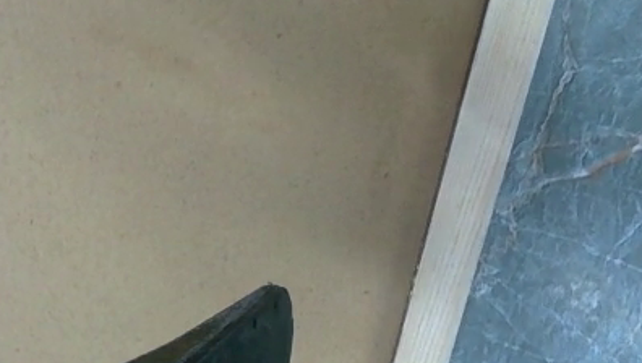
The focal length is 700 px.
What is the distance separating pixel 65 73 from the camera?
0.23 metres

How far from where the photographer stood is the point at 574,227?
19.2 cm

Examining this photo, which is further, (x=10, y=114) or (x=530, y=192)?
(x=10, y=114)

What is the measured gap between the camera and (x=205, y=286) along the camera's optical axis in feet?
0.76

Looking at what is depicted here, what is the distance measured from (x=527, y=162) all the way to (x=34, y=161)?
14.9 cm

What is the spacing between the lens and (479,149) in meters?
0.19

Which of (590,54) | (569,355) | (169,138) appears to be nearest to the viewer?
(590,54)

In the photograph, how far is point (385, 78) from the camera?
0.20 meters

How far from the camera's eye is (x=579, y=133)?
0.606 feet

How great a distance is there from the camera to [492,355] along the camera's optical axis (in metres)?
0.21

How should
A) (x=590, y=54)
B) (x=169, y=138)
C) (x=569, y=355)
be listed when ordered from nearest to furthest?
(x=590, y=54)
(x=569, y=355)
(x=169, y=138)

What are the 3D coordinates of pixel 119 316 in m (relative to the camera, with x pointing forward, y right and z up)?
(0.244, -0.063, -0.044)

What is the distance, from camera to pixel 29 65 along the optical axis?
0.744ft

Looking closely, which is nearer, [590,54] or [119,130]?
[590,54]

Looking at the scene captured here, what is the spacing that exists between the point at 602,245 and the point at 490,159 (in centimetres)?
4.1

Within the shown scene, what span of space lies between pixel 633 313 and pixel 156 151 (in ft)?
0.49

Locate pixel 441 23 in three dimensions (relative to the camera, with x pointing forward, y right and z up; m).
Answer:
(0.189, 0.033, 0.043)

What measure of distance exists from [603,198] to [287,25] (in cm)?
10.1

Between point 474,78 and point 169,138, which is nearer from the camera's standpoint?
point 474,78

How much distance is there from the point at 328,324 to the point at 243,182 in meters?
0.05

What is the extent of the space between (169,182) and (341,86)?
0.06 m

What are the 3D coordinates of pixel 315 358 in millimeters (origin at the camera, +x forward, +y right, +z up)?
(228, -1, -57)

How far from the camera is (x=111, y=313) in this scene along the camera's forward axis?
0.24m
